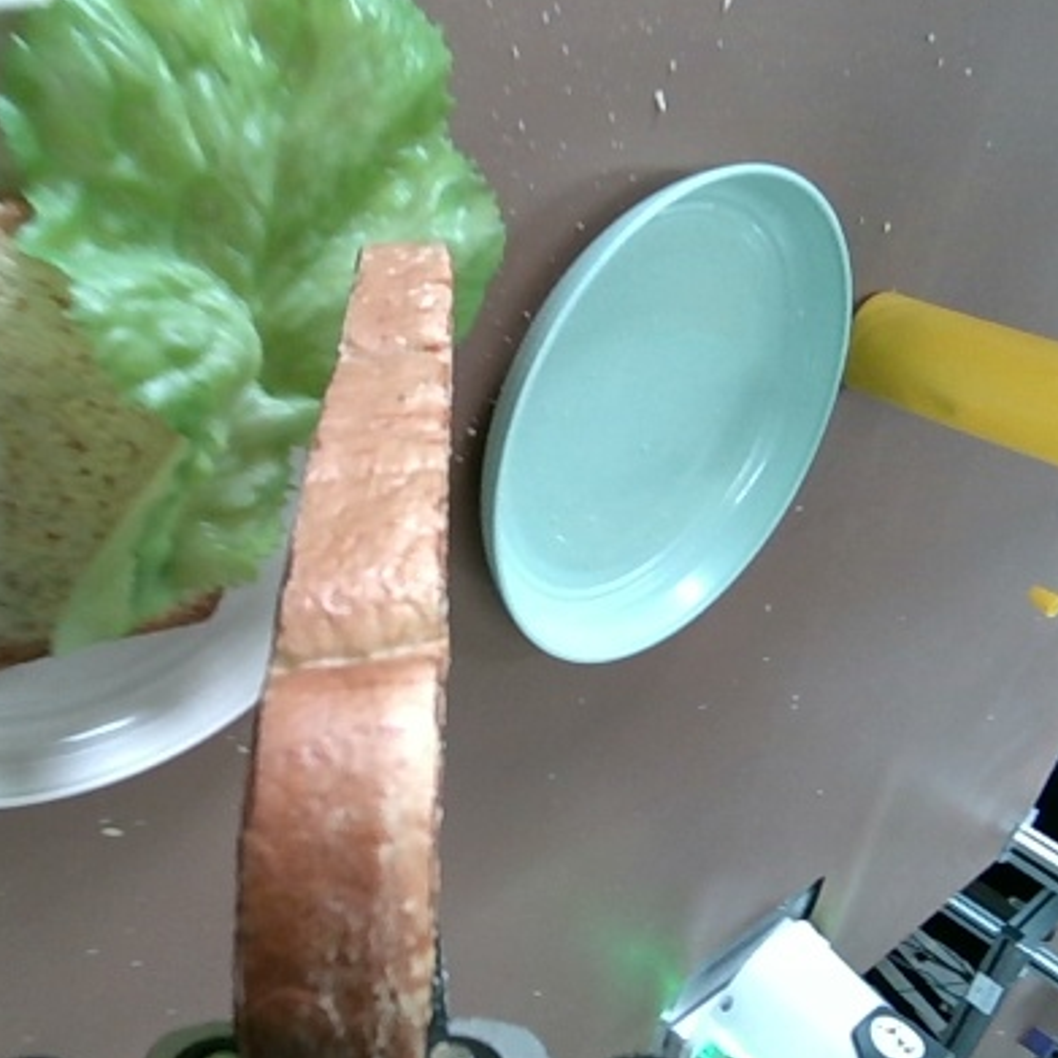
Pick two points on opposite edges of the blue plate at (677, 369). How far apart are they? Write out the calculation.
Physical size ≈ 19.9 cm
Edge pixels: (544, 647), (784, 168)
Apparent size = √((784 − 544)² + (647 − 168)²) = 536 px
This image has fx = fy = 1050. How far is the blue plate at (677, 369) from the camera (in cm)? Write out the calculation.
Depth = focal length × physical size ÷ apparent size = 1050 × 19.9 ÷ 536 = 39.0 cm
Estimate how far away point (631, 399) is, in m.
0.414
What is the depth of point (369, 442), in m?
0.112
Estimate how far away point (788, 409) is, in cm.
47.0
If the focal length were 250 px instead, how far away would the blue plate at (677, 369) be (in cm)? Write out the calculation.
Depth = focal length × physical size ÷ apparent size = 250 × 19.9 ÷ 536 = 9.3 cm
